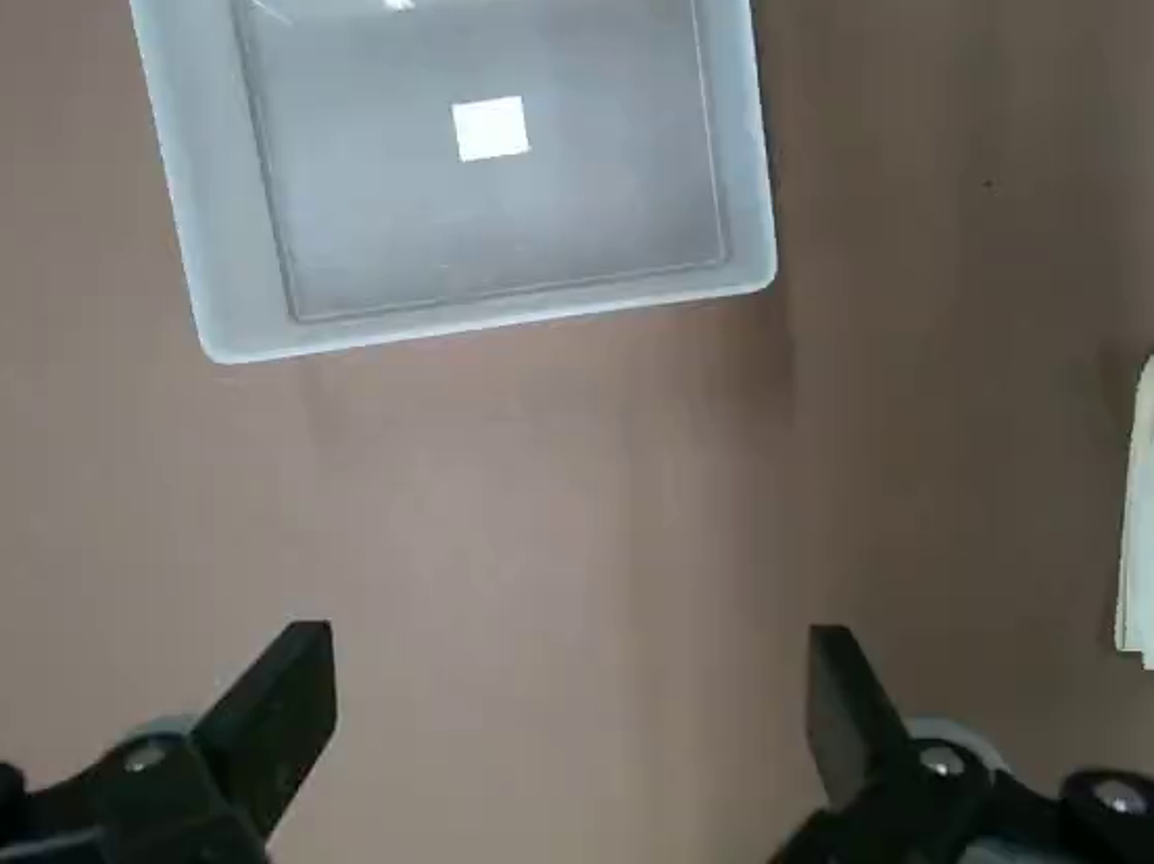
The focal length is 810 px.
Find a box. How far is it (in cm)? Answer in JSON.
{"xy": [478, 312], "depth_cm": 48.1}
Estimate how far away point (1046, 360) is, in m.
0.546
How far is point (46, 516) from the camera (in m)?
0.558
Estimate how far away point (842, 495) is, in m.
0.559
